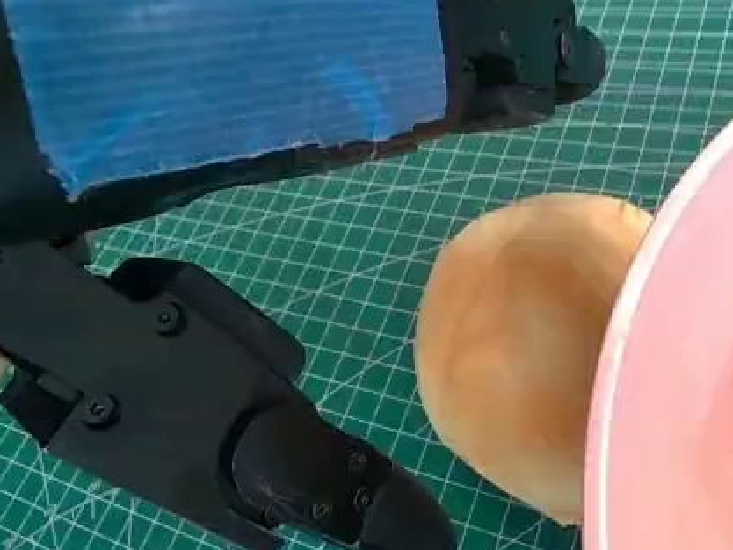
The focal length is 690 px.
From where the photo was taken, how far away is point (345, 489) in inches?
3.97

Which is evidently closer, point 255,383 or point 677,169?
point 255,383

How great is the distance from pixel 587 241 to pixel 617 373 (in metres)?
0.060

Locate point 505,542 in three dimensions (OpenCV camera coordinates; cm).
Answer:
(3.7, 7.1, 18.1)

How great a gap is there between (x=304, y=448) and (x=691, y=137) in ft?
0.614

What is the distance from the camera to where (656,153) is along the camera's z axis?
8.84 inches

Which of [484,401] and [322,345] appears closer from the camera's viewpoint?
[484,401]

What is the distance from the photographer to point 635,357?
0.100m

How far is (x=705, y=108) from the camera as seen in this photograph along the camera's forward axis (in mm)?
226

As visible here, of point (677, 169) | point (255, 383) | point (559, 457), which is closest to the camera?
point (255, 383)

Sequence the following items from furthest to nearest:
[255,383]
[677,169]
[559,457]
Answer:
1. [677,169]
2. [559,457]
3. [255,383]

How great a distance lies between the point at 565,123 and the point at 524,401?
0.132m

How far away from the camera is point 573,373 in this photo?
5.69 inches

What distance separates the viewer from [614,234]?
0.494ft

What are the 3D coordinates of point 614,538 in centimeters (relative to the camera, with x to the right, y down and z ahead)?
(3.2, 3.4, 8.7)

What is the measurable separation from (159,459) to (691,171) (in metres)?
0.091

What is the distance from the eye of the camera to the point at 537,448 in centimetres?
14.9

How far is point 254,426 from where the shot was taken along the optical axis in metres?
0.092

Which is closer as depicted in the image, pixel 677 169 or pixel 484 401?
pixel 484 401

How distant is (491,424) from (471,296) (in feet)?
0.096

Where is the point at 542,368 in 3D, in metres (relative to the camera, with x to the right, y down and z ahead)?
(0.038, 0.020, 0.147)

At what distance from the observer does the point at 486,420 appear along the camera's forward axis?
0.508ft

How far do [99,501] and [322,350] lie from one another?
0.284 ft
